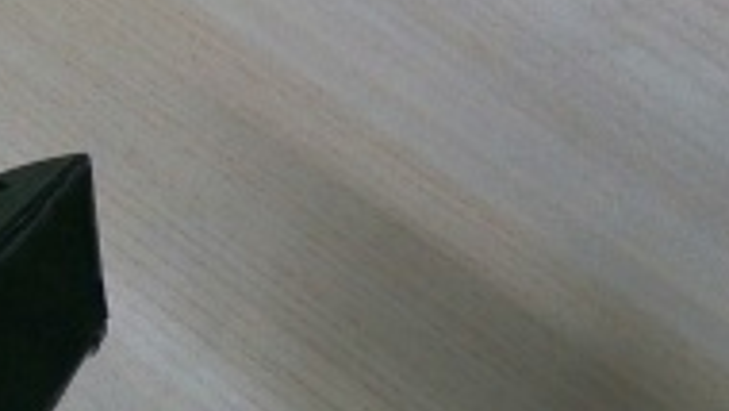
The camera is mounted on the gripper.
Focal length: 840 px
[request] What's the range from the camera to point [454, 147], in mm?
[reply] Around 136 mm.
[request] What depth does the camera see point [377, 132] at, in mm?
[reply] Somewhere near 138 mm.
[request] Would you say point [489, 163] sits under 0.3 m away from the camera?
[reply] yep
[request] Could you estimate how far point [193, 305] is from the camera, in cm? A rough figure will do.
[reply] Maybe 14 cm.
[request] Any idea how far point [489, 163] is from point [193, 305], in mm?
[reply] Best guess: 53 mm.
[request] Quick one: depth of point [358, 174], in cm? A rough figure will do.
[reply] Maybe 14 cm.
